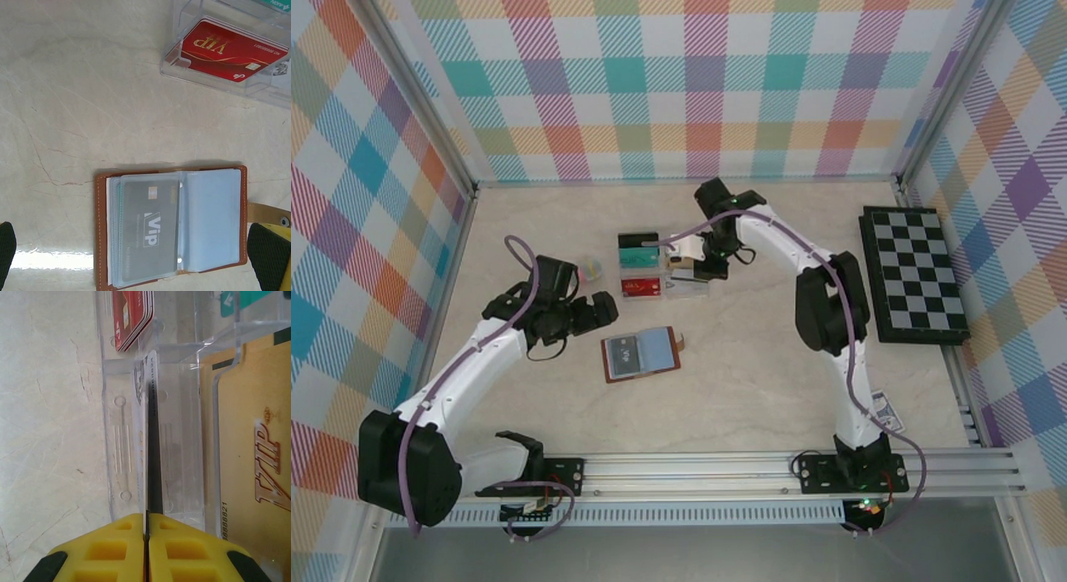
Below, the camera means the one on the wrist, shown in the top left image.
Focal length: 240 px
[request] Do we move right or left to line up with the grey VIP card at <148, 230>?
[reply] right
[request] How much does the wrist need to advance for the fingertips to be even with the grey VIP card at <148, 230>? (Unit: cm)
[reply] 8.6cm
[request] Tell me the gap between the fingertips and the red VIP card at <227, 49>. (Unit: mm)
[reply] 172mm
